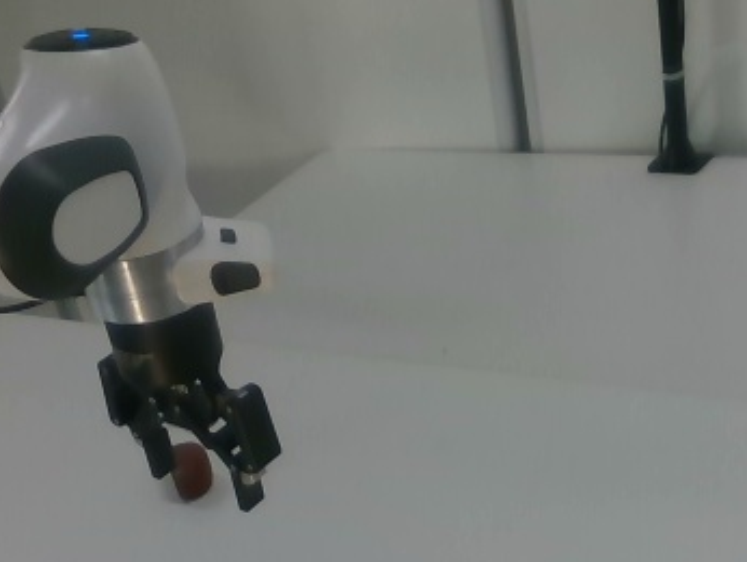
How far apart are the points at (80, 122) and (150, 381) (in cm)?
19.7
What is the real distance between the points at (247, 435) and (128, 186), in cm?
20.2
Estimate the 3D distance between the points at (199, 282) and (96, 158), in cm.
12.4
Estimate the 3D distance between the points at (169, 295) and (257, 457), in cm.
13.3
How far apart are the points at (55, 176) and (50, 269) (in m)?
0.053
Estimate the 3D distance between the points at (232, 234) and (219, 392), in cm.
11.0
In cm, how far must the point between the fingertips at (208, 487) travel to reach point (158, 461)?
4.6
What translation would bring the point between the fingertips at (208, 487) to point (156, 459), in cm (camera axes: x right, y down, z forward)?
-4.1, -2.1, 1.1
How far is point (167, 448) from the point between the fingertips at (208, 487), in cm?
4.8
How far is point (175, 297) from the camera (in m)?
0.860
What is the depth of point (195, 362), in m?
0.897
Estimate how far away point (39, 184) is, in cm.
73.3
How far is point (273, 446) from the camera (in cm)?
92.8
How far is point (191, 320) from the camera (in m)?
0.883
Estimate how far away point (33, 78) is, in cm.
76.9
